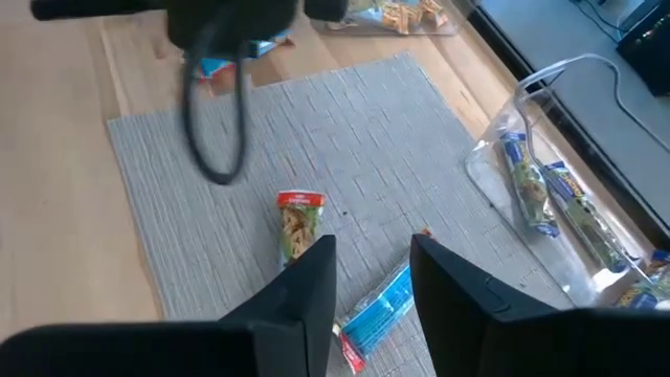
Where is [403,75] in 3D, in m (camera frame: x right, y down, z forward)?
(0.083, -0.146, 0.436)

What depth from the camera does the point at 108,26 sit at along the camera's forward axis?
36.6cm

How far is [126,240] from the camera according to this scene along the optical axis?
0.276 m

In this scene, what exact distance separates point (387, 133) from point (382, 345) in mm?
219

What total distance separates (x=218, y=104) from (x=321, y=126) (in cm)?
10.9

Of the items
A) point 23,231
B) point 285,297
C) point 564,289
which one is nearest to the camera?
point 285,297

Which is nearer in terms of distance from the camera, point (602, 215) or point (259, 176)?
point (259, 176)

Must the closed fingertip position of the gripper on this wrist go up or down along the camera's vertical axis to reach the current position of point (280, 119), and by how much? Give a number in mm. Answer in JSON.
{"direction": "up", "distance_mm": 92}

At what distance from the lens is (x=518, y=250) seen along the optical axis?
35.1cm

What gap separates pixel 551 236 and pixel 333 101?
10.93 inches

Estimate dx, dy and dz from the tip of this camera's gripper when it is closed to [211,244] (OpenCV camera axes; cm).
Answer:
(-11.8, 2.7, 17.7)

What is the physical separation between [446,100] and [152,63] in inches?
13.50

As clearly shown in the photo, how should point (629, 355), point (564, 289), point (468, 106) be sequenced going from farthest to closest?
point (468, 106) → point (564, 289) → point (629, 355)

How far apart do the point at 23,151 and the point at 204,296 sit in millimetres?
204

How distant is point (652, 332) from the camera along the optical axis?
1.38 inches

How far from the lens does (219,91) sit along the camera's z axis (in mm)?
359

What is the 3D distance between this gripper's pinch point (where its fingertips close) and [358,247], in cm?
20.8

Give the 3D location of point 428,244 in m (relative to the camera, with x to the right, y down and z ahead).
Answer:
(0.025, 0.015, 0.095)

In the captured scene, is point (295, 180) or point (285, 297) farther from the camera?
point (295, 180)

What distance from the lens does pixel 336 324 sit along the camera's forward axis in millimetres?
260

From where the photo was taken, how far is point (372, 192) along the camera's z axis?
1.131ft

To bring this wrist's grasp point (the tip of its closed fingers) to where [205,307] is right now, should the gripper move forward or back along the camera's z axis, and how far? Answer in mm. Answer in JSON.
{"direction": "forward", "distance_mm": 155}

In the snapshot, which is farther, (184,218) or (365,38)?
(365,38)

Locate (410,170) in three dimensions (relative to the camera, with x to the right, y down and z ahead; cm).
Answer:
(7.7, -2.1, 36.8)

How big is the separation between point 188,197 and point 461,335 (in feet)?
0.922

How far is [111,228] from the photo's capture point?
0.278m

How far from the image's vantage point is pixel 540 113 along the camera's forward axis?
0.462 meters
